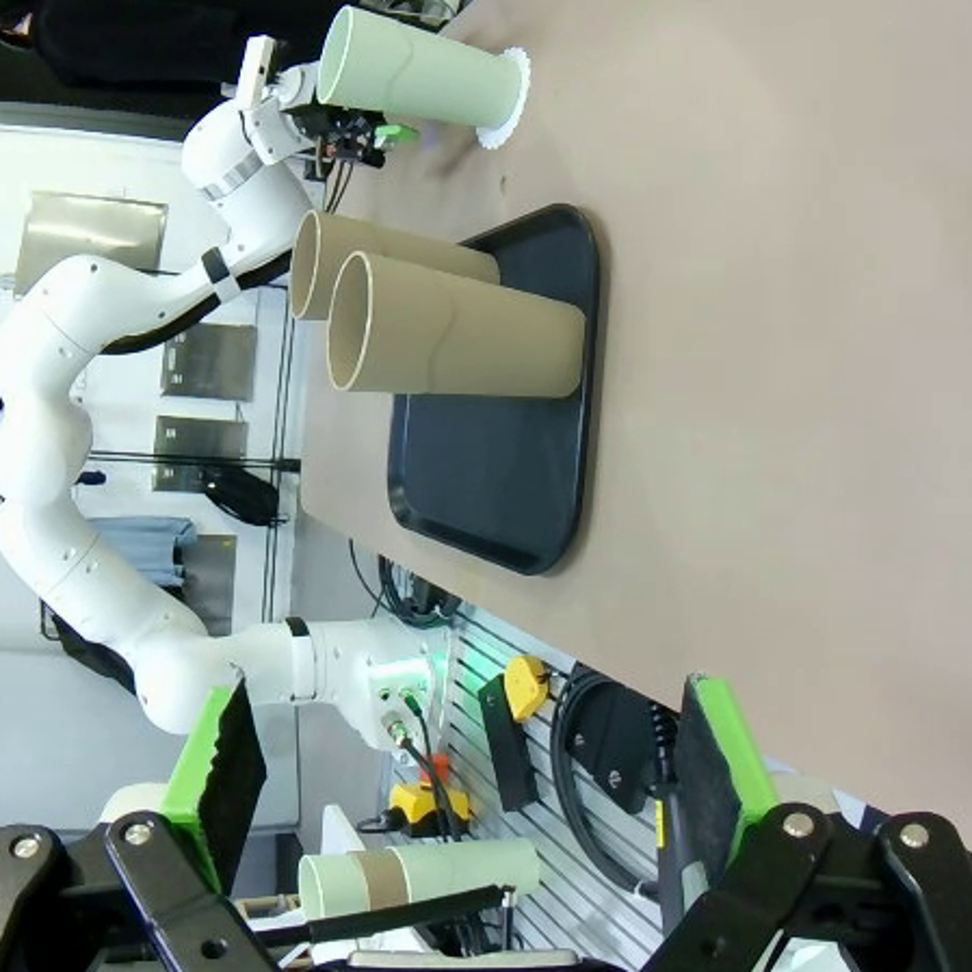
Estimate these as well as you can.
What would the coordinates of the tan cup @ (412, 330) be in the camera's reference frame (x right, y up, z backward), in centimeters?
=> -2.4, 8.6, -44.4
